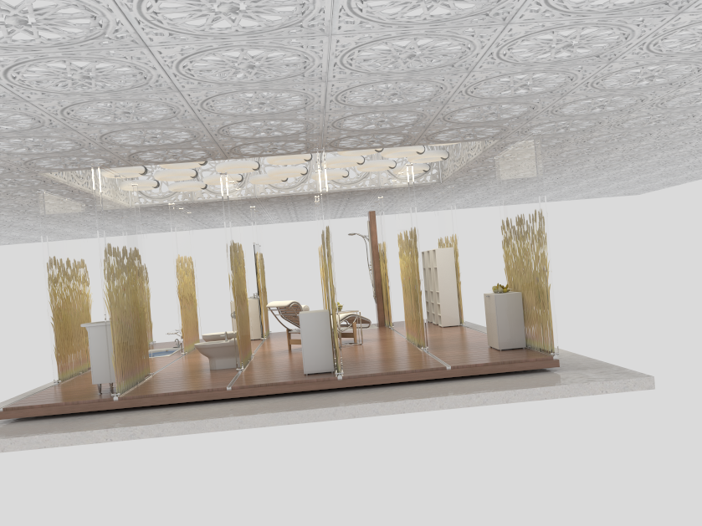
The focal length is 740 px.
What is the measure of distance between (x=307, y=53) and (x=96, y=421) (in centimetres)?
460

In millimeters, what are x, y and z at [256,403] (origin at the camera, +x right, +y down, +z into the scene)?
(-1025, 1526, 8034)

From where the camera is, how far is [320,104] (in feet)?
23.5

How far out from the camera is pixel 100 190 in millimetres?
8278

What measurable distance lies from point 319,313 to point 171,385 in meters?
1.99

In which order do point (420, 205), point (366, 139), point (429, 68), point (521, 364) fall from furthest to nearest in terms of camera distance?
1. point (420, 205)
2. point (366, 139)
3. point (521, 364)
4. point (429, 68)

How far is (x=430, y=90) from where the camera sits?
6.95m

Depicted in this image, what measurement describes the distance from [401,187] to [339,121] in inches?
122

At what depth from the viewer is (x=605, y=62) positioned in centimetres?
642

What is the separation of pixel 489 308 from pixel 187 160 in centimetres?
442

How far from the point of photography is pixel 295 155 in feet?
37.7

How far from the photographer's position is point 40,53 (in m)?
5.01

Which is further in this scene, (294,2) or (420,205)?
(420,205)

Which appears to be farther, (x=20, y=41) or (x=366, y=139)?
(x=366, y=139)

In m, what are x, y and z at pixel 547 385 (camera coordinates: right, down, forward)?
(2.03, 1.26, 7.62)

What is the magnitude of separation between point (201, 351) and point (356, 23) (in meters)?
6.29

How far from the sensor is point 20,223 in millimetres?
15917

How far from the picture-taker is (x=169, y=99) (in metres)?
6.51

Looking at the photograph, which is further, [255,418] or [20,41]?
[255,418]

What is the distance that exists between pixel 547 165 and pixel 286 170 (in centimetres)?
467

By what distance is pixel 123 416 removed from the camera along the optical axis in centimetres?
797

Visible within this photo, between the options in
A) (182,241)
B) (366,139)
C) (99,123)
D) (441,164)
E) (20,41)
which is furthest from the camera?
(441,164)

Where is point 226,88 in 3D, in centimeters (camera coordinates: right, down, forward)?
(-105, -147, 627)
